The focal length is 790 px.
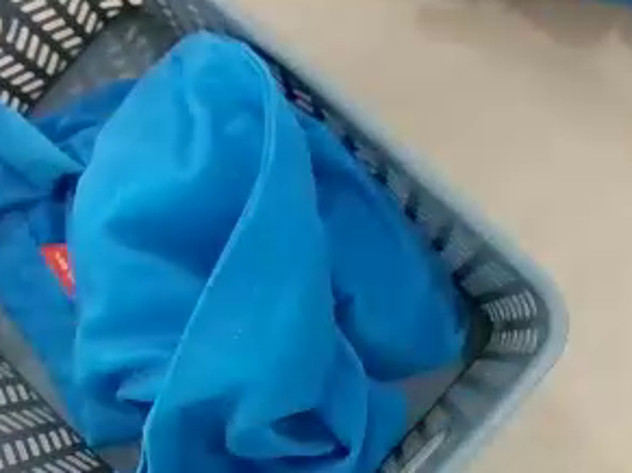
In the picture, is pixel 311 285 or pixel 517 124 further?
pixel 517 124

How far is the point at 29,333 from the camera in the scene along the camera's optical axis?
41.4cm

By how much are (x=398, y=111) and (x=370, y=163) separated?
10.8 cm

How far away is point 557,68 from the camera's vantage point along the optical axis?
1.358 feet

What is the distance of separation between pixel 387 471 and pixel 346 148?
15.3cm

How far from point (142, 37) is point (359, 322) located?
21.2 centimetres

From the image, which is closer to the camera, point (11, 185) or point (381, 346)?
point (381, 346)

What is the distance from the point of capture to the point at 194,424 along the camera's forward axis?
11.69 inches

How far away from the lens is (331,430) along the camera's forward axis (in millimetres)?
345

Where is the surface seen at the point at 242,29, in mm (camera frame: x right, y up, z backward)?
(-29, 82, -302)

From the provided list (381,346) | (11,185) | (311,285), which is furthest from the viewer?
(11,185)

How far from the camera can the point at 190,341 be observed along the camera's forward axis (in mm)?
269

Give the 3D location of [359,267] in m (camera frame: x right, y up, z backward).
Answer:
(0.018, -0.013, -0.333)

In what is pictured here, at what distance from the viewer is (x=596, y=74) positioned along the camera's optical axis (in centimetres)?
41.2

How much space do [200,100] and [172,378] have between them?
11.2 cm

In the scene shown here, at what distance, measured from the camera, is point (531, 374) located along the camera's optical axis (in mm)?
276

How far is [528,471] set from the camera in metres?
0.391

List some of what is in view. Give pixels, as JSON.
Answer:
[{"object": "small red tag", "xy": [57, 257]}]
